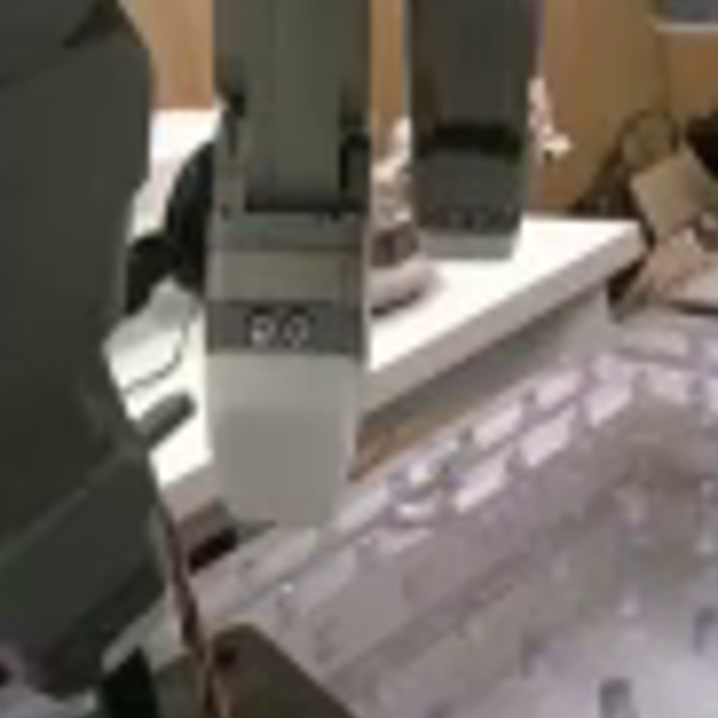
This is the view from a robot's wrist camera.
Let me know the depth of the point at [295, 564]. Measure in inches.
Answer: 11.6 in
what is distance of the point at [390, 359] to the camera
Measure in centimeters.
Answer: 66.5 cm
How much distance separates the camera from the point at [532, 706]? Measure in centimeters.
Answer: 20.9 cm
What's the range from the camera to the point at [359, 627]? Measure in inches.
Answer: 10.1 in
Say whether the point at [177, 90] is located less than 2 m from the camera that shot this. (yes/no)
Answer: No
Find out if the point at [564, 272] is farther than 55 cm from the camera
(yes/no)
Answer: Yes
